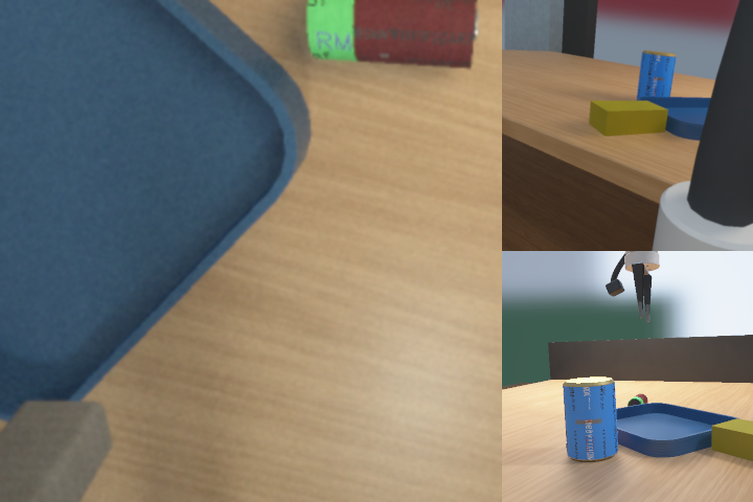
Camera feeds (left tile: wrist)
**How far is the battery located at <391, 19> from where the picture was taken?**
roughly 8.6 in

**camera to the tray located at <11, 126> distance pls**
roughly 12.9 in

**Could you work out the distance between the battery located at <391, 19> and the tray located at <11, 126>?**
roughly 7.5 in

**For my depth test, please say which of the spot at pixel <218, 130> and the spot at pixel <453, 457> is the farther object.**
the spot at pixel <453, 457>

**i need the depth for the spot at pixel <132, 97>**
roughly 11.8 in

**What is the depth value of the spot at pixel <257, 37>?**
roughly 10.7 in

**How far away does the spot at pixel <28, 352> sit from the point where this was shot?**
roughly 15.7 in

